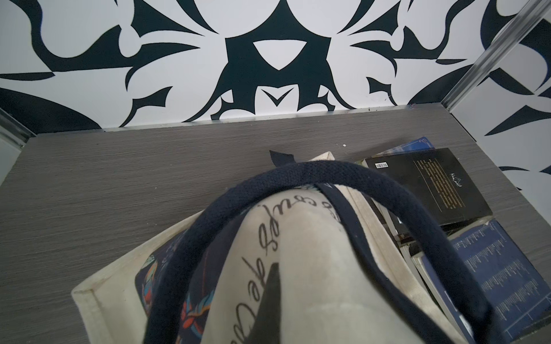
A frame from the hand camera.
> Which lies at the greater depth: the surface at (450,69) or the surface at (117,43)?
the surface at (450,69)
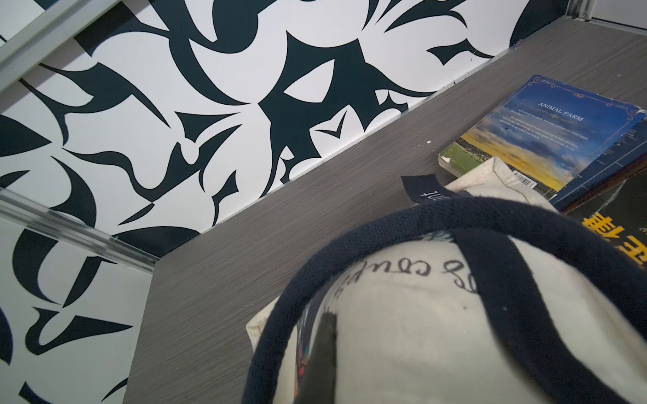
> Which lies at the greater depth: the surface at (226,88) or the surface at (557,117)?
the surface at (226,88)
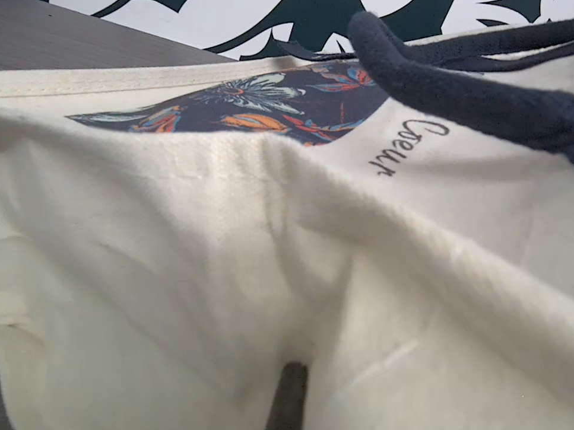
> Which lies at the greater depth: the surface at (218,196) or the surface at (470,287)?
the surface at (218,196)
